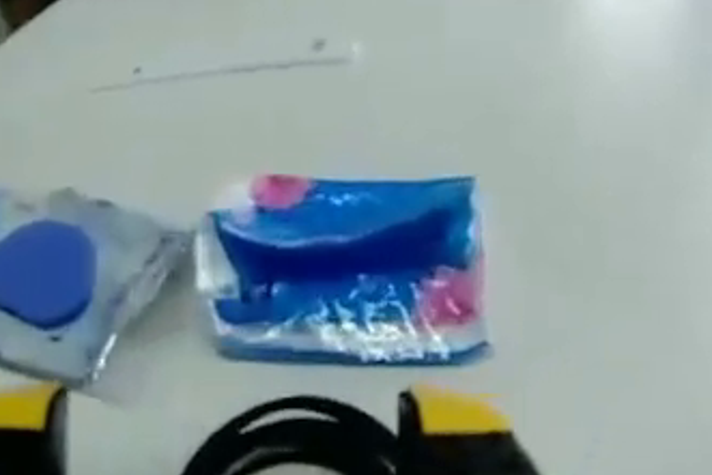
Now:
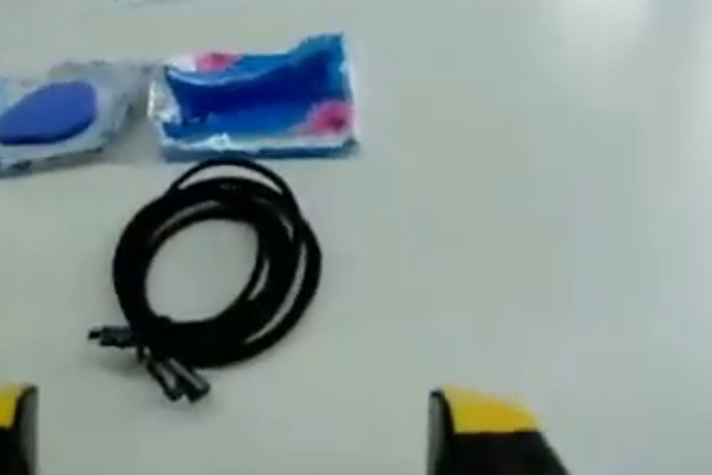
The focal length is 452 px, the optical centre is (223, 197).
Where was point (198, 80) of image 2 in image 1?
[264, 238]
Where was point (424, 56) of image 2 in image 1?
[547, 184]
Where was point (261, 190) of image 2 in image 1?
[364, 429]
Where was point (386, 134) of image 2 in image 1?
[515, 315]
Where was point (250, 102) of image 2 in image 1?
[336, 269]
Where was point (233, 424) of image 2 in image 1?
out of view
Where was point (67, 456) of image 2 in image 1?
out of view
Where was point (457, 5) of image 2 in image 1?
[563, 96]
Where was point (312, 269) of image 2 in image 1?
out of view
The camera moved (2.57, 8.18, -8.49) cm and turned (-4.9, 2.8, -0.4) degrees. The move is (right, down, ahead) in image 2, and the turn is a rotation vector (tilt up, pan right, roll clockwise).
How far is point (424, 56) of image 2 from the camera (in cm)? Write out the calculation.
In image 1: (547, 184)
Lens distortion: too large to triangulate
Depth by eye ~ 30.7 cm
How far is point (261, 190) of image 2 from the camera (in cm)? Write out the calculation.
In image 1: (364, 429)
Lens distortion: too large to triangulate
Depth by eye ~ 24.8 cm
